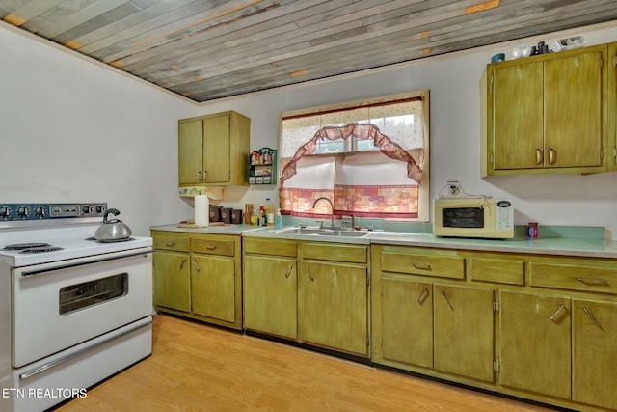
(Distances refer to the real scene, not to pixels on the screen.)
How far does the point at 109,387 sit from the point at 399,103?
3081mm

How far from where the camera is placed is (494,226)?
6.25 feet

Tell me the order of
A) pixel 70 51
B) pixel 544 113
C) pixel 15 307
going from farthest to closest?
pixel 70 51 → pixel 544 113 → pixel 15 307

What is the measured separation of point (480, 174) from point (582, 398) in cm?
152

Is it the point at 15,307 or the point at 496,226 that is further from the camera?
the point at 496,226

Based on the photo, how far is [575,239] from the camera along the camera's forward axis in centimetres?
198

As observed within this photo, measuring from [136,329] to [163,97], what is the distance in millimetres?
2424

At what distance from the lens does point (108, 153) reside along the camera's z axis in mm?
2602

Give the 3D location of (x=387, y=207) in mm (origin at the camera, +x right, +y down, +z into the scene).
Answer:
(729, 18, 2568)

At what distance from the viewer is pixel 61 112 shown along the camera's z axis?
226cm

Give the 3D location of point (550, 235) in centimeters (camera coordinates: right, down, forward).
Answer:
(183, 23, 209)

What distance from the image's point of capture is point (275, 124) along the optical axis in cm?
313

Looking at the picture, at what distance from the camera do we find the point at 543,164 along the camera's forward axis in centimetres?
188

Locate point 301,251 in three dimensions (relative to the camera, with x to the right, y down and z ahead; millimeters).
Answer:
(-60, 373, 2279)

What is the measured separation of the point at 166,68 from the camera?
104 inches

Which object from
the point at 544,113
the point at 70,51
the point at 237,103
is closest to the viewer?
the point at 544,113

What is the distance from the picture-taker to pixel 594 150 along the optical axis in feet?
5.76

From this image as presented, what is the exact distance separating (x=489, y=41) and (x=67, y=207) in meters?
3.64

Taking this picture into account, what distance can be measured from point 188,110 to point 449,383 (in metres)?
3.78

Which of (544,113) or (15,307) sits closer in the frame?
(15,307)

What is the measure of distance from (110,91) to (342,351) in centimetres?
312

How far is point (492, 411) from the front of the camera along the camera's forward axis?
5.36 feet

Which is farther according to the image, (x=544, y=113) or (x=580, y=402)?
(x=544, y=113)
